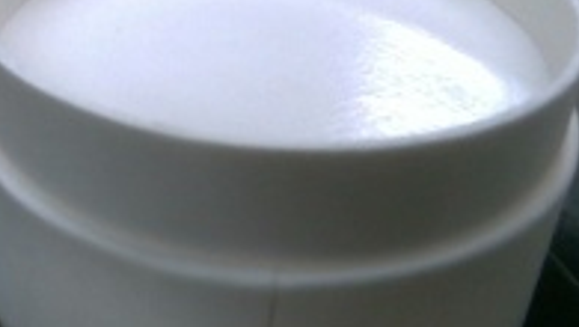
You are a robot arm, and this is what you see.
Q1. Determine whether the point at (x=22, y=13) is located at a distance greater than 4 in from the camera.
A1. no

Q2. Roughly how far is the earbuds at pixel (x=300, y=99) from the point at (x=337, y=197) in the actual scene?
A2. can't see any earbuds

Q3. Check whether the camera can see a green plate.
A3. no

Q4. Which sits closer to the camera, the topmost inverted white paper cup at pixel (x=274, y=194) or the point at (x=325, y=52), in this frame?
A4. the topmost inverted white paper cup at pixel (x=274, y=194)

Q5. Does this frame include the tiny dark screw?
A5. no

